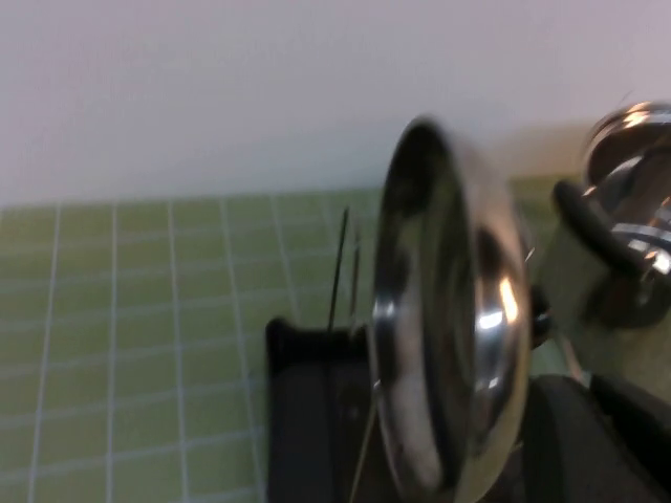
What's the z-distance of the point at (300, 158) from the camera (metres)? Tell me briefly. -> The point at (300, 158) appears at a camera distance of 0.62 m.
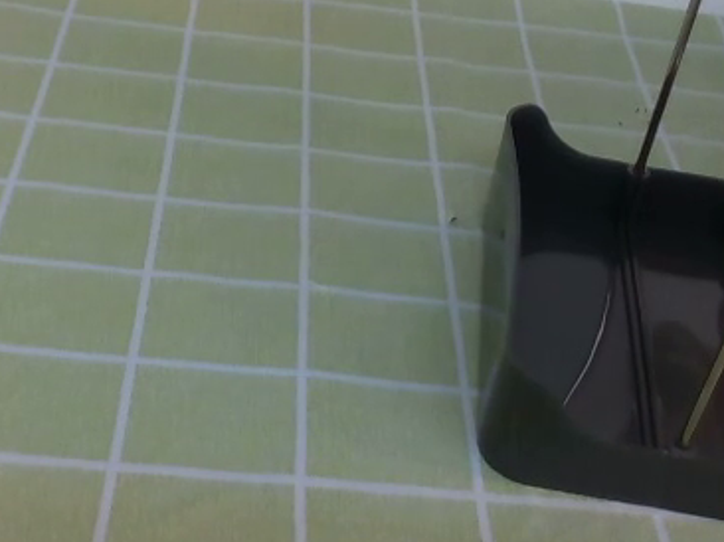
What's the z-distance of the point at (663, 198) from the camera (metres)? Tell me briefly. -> The point at (663, 198) appears at a camera distance of 0.44 m.
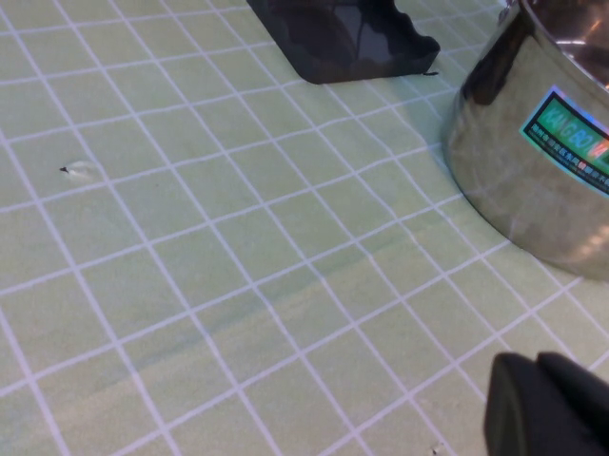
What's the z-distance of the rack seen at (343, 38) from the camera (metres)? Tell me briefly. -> The rack seen at (343, 38) appears at a camera distance of 0.50 m.
